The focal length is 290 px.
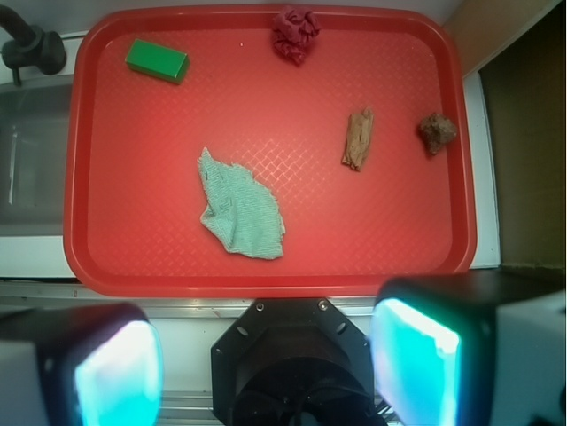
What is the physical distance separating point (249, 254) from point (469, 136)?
0.256 metres

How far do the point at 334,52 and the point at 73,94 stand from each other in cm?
28.0

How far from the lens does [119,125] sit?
0.972 ft

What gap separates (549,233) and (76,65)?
50.0 cm

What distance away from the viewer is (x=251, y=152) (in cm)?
29.7

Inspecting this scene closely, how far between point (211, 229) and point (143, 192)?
0.084 m

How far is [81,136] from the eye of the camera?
287mm

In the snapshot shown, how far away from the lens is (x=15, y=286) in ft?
0.923

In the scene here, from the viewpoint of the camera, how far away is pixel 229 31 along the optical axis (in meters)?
0.308

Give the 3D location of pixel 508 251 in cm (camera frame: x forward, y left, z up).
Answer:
(29.6, -25.7, -3.7)

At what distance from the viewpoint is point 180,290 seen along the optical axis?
0.898 ft

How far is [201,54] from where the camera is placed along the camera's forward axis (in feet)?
1.001

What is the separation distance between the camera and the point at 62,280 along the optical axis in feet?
0.936

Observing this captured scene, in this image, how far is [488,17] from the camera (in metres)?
0.245

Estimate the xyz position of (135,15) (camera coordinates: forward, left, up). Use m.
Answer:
(0.293, 0.142, 0.214)

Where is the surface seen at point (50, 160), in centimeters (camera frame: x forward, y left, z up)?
(29.3, 23.1, 6.0)

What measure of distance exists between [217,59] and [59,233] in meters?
0.245

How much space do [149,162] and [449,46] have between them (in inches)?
13.51
